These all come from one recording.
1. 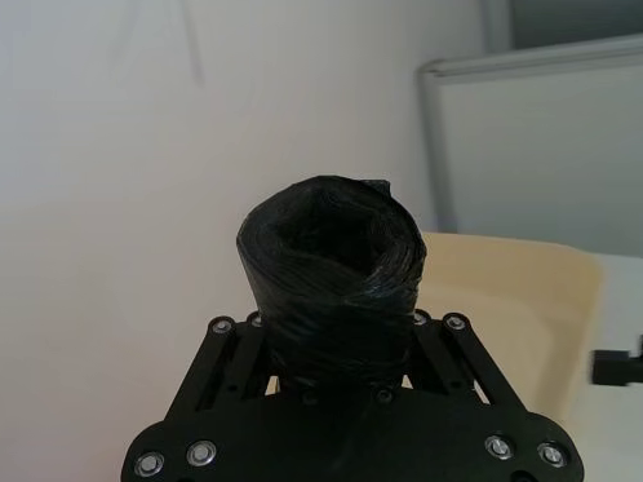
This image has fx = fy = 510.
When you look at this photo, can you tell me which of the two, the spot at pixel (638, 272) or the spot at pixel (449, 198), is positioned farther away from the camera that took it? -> the spot at pixel (449, 198)
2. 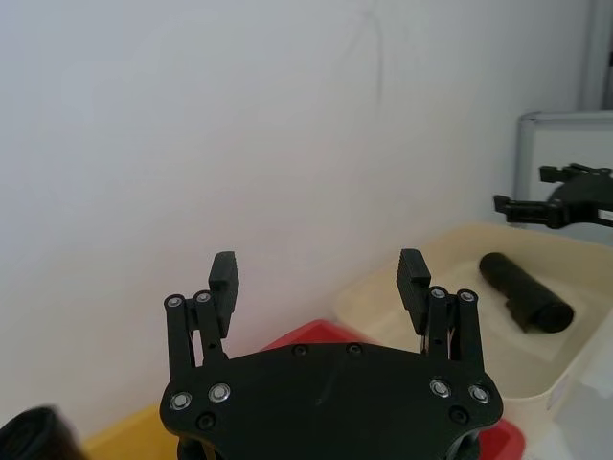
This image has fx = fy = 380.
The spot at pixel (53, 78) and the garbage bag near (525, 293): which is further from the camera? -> the garbage bag near (525, 293)
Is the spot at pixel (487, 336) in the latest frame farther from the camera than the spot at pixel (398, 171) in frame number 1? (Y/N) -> N
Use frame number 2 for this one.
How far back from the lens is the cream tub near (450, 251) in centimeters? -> 70.4 centimetres
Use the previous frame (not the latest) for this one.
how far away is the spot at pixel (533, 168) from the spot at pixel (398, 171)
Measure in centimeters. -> 22.1 centimetres
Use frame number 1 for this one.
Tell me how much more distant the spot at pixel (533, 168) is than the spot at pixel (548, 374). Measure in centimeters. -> 31.4 centimetres
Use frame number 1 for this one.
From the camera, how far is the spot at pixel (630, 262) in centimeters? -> 74.2 centimetres
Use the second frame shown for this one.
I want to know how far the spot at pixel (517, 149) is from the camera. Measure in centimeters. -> 84.8 centimetres
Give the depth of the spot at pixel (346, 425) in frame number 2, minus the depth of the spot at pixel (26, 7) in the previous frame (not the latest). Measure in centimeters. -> -22.3 centimetres
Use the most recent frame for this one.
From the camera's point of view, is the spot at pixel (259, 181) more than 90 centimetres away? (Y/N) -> N
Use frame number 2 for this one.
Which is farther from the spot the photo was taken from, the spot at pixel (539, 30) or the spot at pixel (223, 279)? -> the spot at pixel (539, 30)
